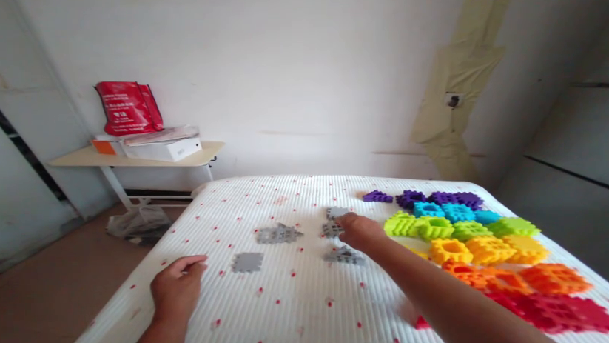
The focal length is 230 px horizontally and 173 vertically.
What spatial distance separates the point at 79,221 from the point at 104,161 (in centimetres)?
67.2

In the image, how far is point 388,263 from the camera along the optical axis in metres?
0.322

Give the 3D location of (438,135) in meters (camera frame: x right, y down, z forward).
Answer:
(0.722, -0.255, 1.290)

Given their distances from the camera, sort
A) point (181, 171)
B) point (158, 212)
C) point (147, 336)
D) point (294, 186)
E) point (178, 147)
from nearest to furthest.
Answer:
point (147, 336) < point (294, 186) < point (178, 147) < point (158, 212) < point (181, 171)

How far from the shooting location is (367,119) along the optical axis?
1.388m

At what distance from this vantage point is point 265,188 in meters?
0.695

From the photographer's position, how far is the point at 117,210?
171.9 cm

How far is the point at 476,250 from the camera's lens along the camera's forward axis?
1.394ft

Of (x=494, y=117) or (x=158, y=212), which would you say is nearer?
(x=494, y=117)

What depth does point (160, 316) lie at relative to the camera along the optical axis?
0.290 m

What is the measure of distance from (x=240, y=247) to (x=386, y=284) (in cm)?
28.2

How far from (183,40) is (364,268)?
1730mm

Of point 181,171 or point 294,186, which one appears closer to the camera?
point 294,186

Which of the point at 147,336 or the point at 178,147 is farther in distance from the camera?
the point at 178,147

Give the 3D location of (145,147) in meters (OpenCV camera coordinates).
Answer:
(-0.771, -0.153, 1.111)

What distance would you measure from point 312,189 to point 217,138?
3.437 feet

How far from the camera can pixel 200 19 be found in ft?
4.273

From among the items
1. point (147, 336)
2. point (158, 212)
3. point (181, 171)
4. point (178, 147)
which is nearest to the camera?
point (147, 336)

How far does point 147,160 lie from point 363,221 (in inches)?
46.67

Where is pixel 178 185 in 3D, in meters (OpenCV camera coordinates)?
(-0.879, 0.134, 1.600)

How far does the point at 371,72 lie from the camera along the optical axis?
1.292 meters

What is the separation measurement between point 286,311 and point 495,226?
0.462 metres

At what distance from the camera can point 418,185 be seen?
71.8cm
